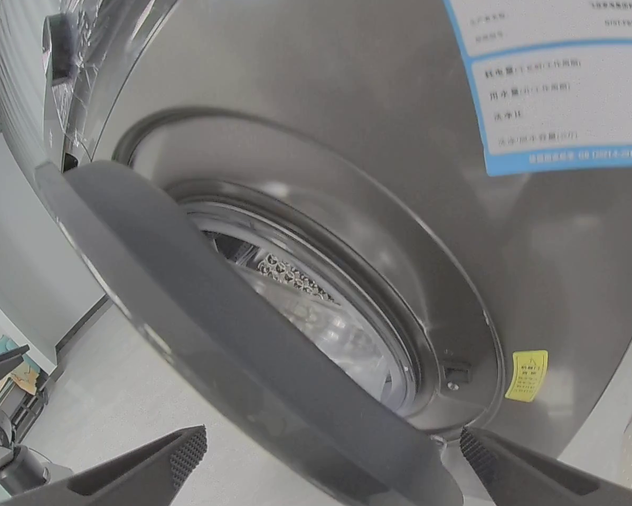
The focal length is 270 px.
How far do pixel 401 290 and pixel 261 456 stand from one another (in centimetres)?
74.1

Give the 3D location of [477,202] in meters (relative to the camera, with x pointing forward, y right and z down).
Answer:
(0.092, 0.059, -0.020)

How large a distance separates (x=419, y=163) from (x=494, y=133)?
0.03 m

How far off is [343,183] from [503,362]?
0.13 meters

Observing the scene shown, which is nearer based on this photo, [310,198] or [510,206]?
[510,206]

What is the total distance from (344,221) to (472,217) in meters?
0.06

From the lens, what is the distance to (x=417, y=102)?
0.272 ft

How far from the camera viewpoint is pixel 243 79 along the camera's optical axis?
0.357 ft

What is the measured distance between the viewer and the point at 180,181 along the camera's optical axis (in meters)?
0.19

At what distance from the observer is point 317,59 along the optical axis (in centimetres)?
9.0

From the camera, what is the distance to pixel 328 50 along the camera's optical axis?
0.09m

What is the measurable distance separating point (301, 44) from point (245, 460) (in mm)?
873

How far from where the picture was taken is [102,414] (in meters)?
1.10

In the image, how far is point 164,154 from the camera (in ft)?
0.58

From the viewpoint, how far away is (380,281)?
155 millimetres

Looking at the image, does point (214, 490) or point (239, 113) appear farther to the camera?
point (214, 490)

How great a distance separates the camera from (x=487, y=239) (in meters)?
0.10

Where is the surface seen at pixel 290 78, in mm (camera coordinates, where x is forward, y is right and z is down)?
(99, -10, -68)

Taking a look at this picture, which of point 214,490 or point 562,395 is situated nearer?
point 562,395

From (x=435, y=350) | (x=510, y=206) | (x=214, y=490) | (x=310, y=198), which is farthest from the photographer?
(x=214, y=490)

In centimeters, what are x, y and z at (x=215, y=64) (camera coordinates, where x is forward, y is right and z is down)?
(10.9, -4.5, -8.5)

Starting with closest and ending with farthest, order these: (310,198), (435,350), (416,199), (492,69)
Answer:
(492,69), (416,199), (310,198), (435,350)

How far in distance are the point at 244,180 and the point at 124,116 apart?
10.8 centimetres
